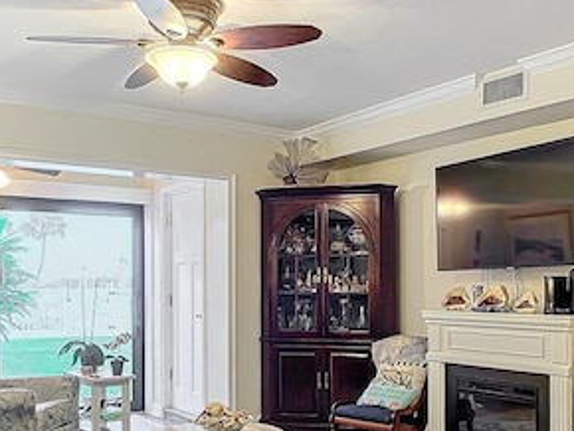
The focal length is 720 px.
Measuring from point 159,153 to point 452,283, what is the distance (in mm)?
2397

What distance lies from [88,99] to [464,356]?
311 cm

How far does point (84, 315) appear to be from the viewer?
696 cm

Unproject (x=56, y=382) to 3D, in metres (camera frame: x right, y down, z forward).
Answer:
(-1.49, 1.08, 4.59)

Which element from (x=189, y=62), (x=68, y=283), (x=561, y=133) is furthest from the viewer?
(x=68, y=283)

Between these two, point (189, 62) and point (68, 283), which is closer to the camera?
point (189, 62)

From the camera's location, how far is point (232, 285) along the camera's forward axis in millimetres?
5893

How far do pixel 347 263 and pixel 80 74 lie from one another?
252 centimetres

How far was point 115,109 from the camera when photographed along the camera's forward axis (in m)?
5.30

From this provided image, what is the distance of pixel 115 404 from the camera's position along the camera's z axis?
22.9 ft

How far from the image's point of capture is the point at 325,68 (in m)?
4.38

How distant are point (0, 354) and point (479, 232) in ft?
14.6

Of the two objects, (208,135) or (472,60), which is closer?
(472,60)

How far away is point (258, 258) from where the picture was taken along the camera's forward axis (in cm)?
601

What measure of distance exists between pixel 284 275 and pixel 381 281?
0.84 meters

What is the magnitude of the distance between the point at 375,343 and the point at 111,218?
10.2 feet

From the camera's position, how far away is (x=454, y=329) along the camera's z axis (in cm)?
472

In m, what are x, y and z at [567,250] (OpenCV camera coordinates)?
(1.63, 0.21, 4.17)

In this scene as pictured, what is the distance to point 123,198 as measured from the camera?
7174 mm

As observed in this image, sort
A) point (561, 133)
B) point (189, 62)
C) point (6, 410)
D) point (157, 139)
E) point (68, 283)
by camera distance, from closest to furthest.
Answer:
point (189, 62) → point (6, 410) → point (561, 133) → point (157, 139) → point (68, 283)

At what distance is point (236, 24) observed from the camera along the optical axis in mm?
3669

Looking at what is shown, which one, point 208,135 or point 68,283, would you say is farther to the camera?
point 68,283

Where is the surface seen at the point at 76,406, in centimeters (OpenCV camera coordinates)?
(-130, 119, 439)
